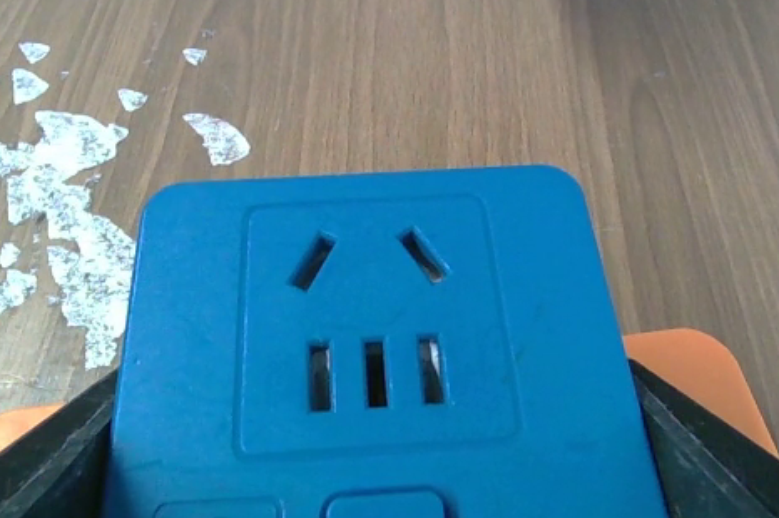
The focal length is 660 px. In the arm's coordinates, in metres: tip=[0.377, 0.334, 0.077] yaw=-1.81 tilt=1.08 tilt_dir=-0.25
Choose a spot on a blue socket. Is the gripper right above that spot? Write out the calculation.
Blue socket: pixel (373, 348)
Where the gripper would land: (382, 399)
Error right in the image ≈ -0.002 m
Error up in the image ≈ 0.000 m
Image right, in the arm's axes = (cos(yaw), sin(yaw)) = (cos(-1.81), sin(-1.81)) = (-0.237, -0.972)
Image up, in the arm's axes = (-sin(yaw), cos(yaw)) = (0.972, -0.237)
Move = error right × image right + error up × image up = -0.002 × (-0.237, -0.972) + 0.000 × (0.972, -0.237) = (0.000, 0.002) m
New position = tip + move = (0.377, 0.334) + (0.000, 0.002) = (0.377, 0.336) m
Length of the move = √(0.000² + 0.002²) = 0.002 m
Lined up (within 0.02 m)? 0.002 < 0.02, so yes
